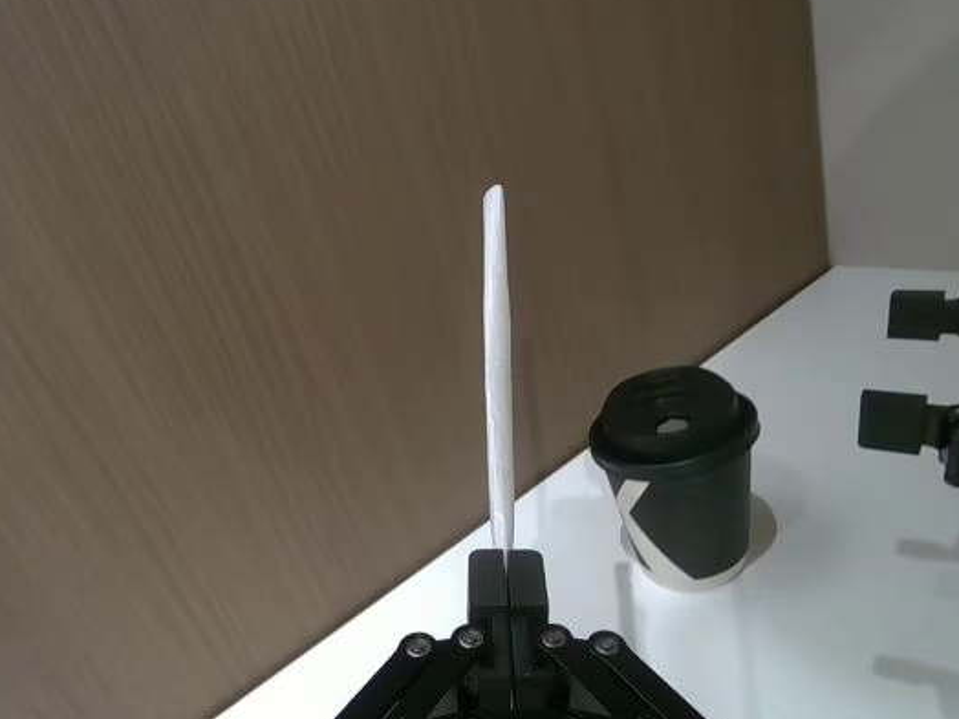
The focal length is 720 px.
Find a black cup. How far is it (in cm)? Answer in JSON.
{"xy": [672, 434], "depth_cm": 35.8}
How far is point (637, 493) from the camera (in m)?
0.376
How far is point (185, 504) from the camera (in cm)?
39.4
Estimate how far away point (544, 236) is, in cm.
51.3
